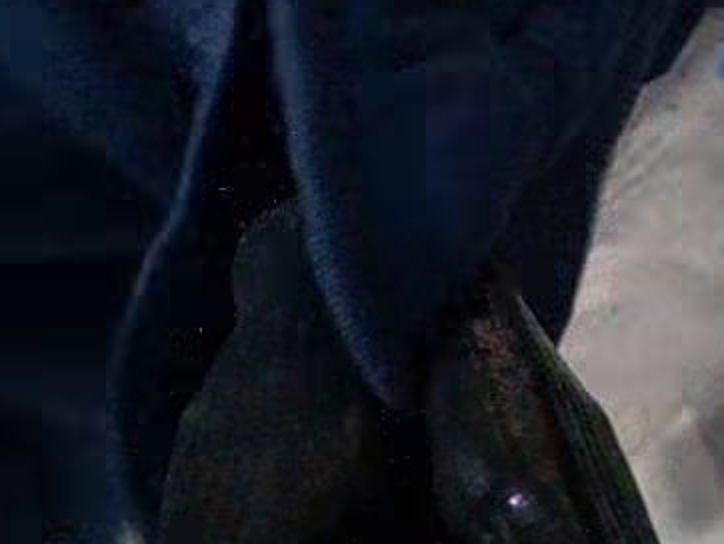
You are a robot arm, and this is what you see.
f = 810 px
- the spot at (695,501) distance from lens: 73.4 cm
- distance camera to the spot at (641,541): 6.5 cm
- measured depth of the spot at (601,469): 6.4 cm
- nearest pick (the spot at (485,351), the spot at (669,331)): the spot at (485,351)
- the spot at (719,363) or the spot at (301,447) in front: the spot at (301,447)
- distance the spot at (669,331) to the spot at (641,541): 80.9 cm
